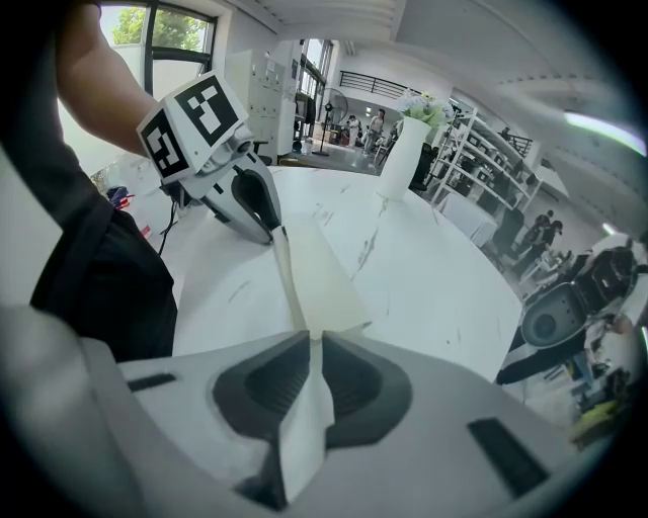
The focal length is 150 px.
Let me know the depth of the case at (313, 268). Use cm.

I'd estimate 16.8cm.

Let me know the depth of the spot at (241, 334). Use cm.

I'd estimate 12.1cm.

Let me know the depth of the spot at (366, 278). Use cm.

I'd estimate 19.9cm.

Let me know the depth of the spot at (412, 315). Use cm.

I'd estimate 16.7cm.

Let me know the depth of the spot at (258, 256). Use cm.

I'd estimate 18.9cm.

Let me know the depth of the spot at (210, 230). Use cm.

I'd estimate 20.7cm.

